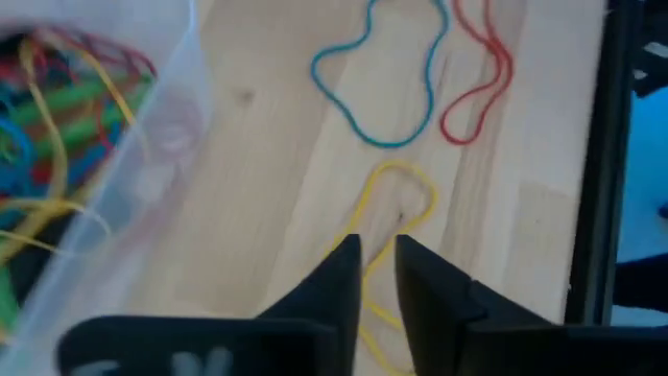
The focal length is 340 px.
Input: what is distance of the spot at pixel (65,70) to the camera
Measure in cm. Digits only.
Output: 17.6
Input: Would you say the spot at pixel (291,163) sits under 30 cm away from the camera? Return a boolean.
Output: true
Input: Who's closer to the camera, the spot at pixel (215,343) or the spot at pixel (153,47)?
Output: spot at pixel (215,343)
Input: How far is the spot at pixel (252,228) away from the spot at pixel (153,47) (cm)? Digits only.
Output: 13.2
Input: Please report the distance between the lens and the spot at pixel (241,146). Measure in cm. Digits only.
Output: 20.9
